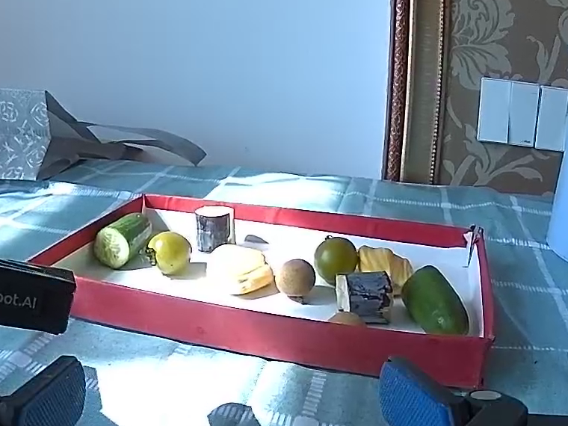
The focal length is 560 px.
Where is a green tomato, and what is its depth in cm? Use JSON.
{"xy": [170, 251], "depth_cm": 43.0}
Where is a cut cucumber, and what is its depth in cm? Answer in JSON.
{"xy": [123, 240], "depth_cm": 44.8}
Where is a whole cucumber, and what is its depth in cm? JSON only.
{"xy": [435, 300], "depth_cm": 34.6}
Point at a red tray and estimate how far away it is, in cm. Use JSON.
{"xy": [276, 328], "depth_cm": 32.4}
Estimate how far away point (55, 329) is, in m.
0.186
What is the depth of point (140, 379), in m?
0.319
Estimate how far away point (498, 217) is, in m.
0.581
